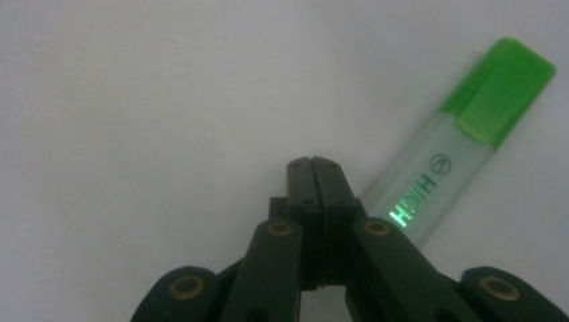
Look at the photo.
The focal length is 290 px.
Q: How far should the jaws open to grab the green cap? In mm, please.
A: Approximately 24 mm.
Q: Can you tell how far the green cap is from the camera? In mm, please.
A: About 111 mm.
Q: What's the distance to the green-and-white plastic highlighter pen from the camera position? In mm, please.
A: Estimated at 114 mm.
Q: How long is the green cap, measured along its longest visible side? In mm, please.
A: It's about 40 mm long.
